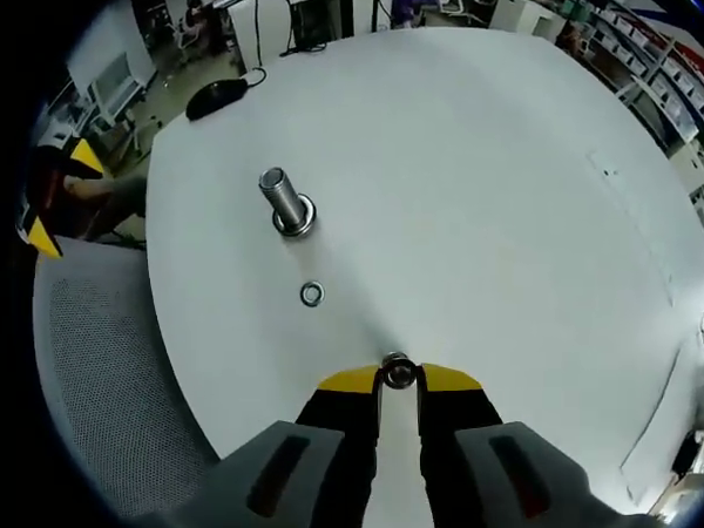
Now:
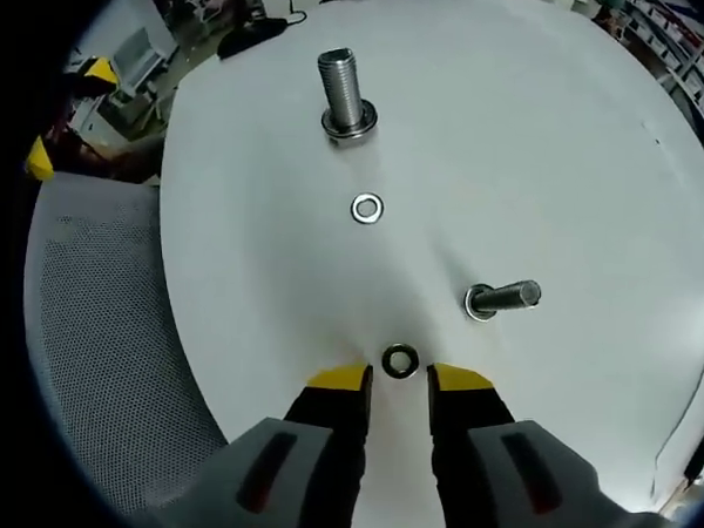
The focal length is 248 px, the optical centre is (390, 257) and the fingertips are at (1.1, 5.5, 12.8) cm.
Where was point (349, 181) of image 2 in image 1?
[297, 270]
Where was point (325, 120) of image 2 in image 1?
[275, 218]
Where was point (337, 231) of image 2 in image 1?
[291, 312]
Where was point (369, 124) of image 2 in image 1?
[310, 221]
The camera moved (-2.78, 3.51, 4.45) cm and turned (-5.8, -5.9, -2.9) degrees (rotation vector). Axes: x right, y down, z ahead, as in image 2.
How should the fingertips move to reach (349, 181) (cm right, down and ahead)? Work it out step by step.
In image 1: (297, 270)
Lens distortion: small
Without the rotation = (297, 270) rotated by (5.8, 5.9, 2.9) degrees = (325, 241)
Parallax in y = 241 - 181 = 60 px
Pixels from centre = 241 - 257 = -16 px
Depth = (focal length * move down - pixels from centre * move ahead) / parallax = (248 * 3.51 - (-16) * 4.45) / 60 = (870.48 - (-71.2)) / 60 = 941.68 / 60 = 15.7 cm
Right of the camera ≈ -2.7 cm
Down from the camera ≈ -5.1 cm
From the fingertips = (right, down, depth) - fingertips = (-2.7, -5.1, 15.7) - (1.1, 5.5, 12.8) = (-3.8, -10.6, 2.9) cm
Between the fingers? no
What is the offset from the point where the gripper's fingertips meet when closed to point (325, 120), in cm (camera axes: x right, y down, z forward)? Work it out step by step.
In image 1: (275, 218)
Lens distortion: too large to triangulate
Depth by eye ≈ 14.1 cm
Right of the camera ≈ -4.3 cm
Down from the camera ≈ -9.1 cm
From the fingertips = (right, down, depth) - fingertips = (-4.3, -9.1, 14.1) - (1.1, 5.5, 12.8) = (-5.4, -14.6, 1.3) cm
Between the fingers? no
